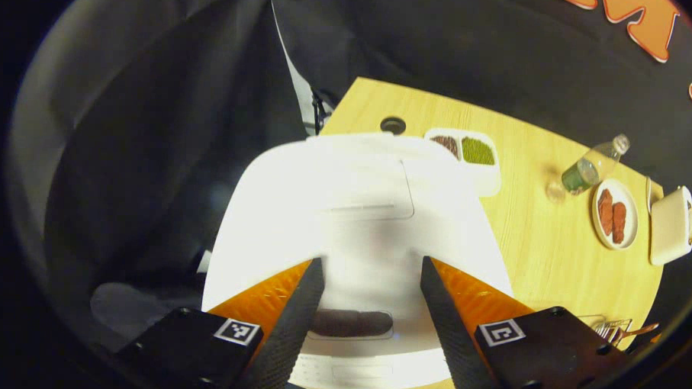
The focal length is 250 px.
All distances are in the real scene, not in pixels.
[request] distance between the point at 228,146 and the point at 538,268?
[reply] 91.9 centimetres
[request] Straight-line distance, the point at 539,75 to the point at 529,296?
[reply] 51.3 centimetres
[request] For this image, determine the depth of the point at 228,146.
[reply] 75.2 centimetres
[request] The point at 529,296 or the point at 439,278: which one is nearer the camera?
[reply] The point at 439,278
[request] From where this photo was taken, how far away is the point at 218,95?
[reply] 58.9 centimetres
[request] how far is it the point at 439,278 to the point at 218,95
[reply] 73.3 centimetres
